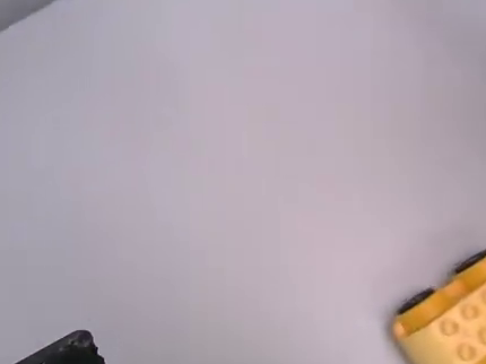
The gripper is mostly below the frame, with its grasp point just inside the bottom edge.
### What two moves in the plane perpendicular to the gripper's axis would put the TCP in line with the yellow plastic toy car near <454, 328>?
8.3 cm right, 10.5 cm down.

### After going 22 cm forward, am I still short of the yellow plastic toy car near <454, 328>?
No.

